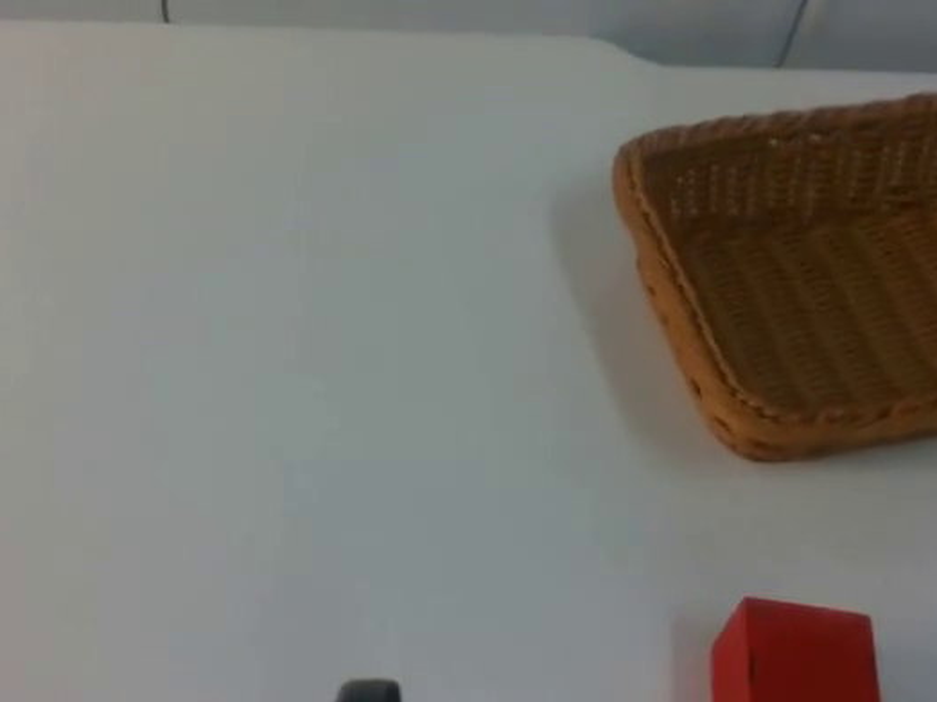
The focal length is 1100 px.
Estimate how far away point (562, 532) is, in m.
0.49
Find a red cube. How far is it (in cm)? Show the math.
Position in the image: (796, 686)
Edges: (711, 675), (880, 698)
Size in the image = √((880 − 711)² + (698 − 675)²) = 171 px
Physical size ≈ 6.5 cm
Depth = focal length × physical size ÷ size in the image = 1100 × 6.5 ÷ 171 = 41.8 cm
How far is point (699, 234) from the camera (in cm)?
58.6
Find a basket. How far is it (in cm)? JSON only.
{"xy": [661, 298], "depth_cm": 51.3}
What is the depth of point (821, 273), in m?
0.58
